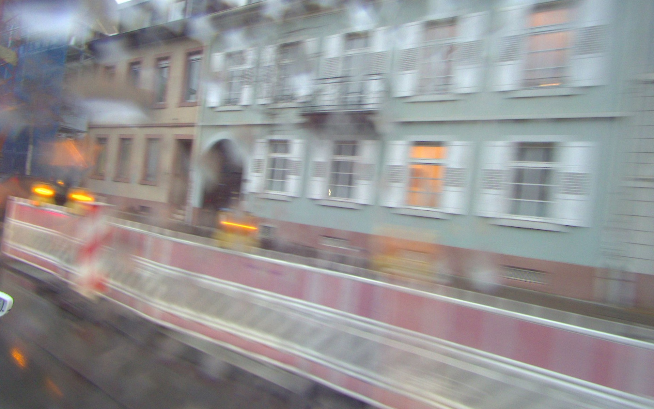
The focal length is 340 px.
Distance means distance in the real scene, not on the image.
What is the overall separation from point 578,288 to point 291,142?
9.42 metres

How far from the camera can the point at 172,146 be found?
1543 centimetres

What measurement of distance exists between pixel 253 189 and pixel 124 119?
31.4ft

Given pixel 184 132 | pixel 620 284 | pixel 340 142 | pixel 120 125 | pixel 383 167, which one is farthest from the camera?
pixel 120 125

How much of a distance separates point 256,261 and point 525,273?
6.81 m

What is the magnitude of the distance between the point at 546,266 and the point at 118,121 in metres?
19.7

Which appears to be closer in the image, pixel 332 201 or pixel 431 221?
pixel 431 221

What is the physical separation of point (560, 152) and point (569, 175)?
2.13 ft

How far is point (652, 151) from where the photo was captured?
7.60 metres

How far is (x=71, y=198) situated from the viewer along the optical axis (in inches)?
155

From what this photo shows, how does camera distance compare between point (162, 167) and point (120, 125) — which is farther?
point (120, 125)

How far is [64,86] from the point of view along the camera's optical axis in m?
17.1

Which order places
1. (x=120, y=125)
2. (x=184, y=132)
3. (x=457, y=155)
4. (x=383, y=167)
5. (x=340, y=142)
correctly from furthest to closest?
(x=120, y=125)
(x=184, y=132)
(x=340, y=142)
(x=383, y=167)
(x=457, y=155)

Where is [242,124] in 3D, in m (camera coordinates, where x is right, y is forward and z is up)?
(-3.44, 13.37, 3.39)

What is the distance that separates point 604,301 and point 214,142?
1371 cm

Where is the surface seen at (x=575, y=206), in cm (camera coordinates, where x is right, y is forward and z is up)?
(601, 819, 17)

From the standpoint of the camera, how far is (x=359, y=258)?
35.1ft

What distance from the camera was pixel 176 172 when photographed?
15496 mm

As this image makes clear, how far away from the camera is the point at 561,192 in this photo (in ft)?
27.3

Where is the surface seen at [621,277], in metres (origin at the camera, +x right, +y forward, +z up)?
(6.66, 7.64, -1.41)

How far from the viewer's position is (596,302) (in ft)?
25.8

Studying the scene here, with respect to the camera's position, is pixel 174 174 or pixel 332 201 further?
pixel 174 174

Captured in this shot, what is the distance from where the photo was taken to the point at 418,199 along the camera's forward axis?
10206 mm
